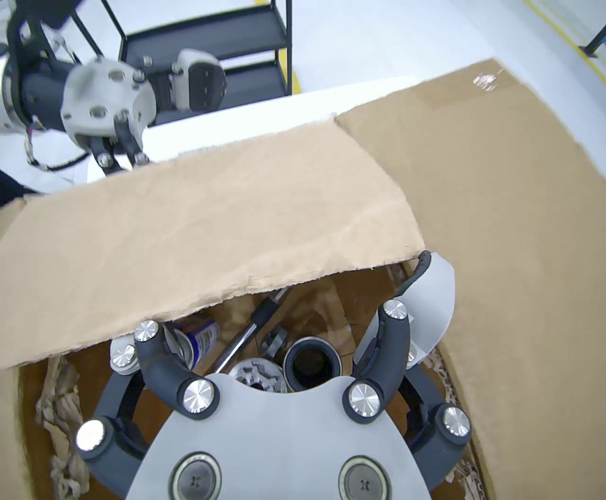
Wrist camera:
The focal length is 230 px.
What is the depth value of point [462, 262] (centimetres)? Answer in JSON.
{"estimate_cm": 12}

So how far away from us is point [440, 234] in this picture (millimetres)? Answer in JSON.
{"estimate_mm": 125}

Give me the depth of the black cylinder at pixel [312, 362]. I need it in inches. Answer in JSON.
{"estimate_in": 8}

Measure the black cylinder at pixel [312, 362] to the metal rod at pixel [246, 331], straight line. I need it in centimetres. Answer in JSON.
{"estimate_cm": 7}

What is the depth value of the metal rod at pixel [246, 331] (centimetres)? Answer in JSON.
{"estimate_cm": 23}

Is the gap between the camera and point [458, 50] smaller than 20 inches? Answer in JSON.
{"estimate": false}

